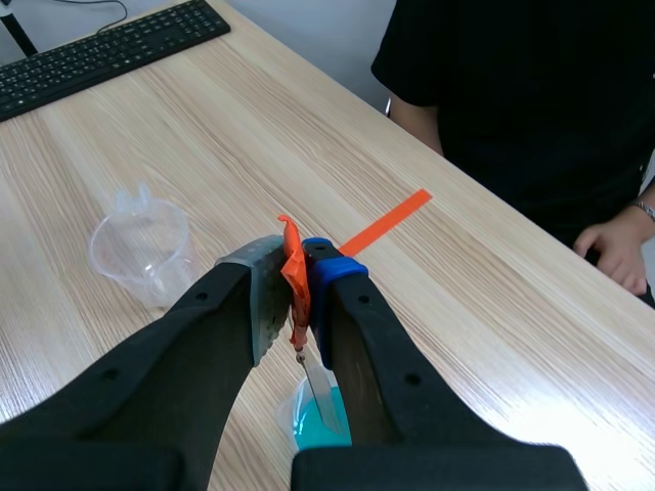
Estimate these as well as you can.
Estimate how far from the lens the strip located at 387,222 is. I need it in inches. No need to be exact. 20 in.
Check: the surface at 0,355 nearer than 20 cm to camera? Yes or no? No.
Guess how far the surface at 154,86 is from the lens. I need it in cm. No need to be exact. 65 cm.
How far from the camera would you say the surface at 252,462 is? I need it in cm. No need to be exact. 36 cm.
